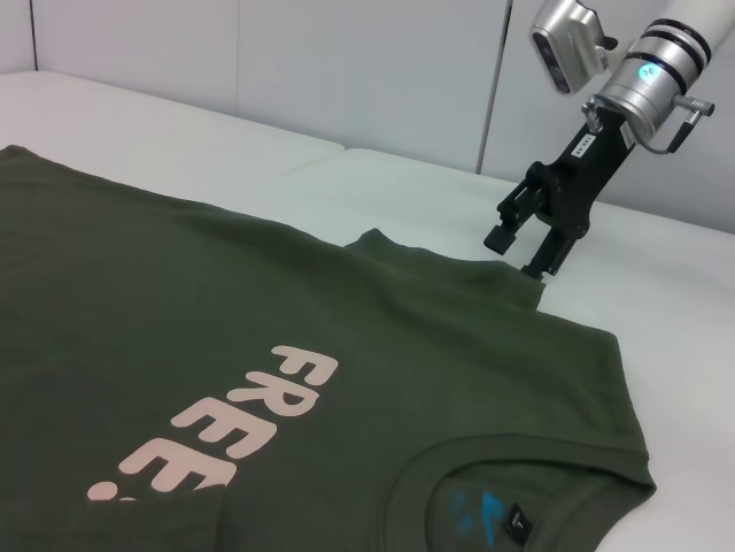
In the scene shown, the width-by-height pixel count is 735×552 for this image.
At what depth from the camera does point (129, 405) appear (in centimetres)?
38.9

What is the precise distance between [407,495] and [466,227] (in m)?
0.398

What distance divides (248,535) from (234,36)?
0.788m

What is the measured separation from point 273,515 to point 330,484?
34 mm

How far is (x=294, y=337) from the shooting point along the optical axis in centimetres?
47.1

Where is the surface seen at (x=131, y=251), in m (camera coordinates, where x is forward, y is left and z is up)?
(0.565, 0.183, 0.023)

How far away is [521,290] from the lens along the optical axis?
0.556 metres

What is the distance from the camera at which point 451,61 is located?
33.19 inches

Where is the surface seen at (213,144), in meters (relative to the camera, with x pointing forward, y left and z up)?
(0.867, 0.181, 0.168)

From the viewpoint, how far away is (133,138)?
0.850 m

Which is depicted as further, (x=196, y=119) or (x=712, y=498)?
(x=196, y=119)

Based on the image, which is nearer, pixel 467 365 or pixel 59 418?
pixel 59 418

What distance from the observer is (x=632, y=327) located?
21.32 inches

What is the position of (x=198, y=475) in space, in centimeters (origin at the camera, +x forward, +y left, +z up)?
(34.5, 7.9, -9.6)

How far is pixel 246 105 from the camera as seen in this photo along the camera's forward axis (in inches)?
38.81

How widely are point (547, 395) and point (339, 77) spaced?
59.6 centimetres

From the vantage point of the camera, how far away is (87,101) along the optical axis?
97.5 cm

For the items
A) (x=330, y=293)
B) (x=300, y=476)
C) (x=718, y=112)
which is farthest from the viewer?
(x=718, y=112)

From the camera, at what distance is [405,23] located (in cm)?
85.0

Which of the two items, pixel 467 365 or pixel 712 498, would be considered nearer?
pixel 712 498

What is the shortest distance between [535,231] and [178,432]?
1.491 feet

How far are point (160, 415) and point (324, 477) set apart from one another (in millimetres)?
100

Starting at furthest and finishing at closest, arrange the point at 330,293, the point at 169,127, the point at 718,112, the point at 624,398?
the point at 169,127 > the point at 718,112 > the point at 330,293 > the point at 624,398
